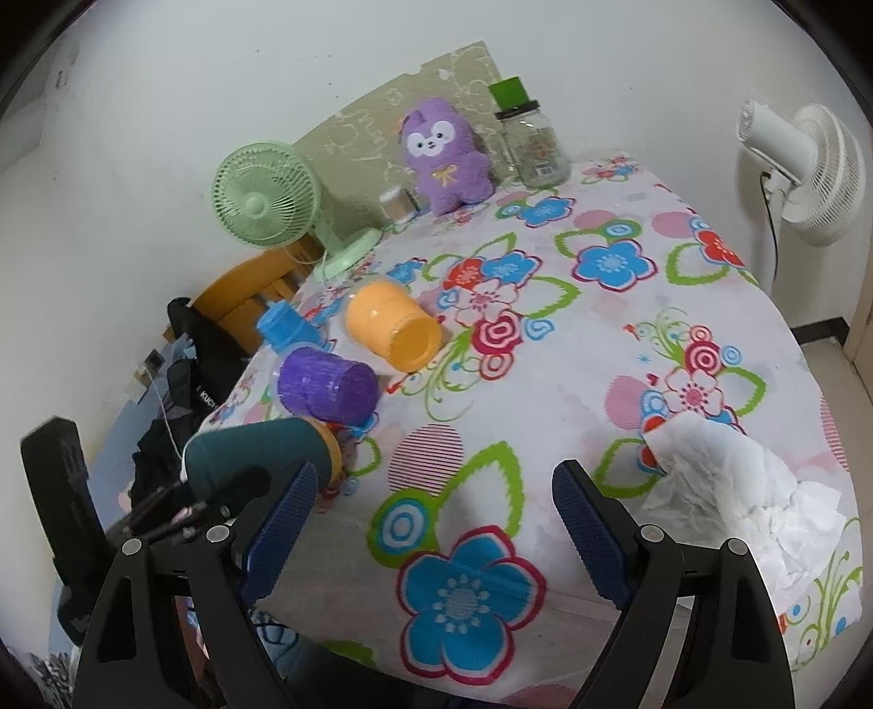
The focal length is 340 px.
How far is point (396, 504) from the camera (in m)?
0.213
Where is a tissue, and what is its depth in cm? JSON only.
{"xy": [716, 463], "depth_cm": 12.1}
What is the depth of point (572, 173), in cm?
45.3
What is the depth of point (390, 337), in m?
0.265
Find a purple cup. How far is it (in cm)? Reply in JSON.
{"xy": [320, 385], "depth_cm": 26.1}
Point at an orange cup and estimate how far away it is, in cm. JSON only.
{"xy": [383, 318], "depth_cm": 27.5}
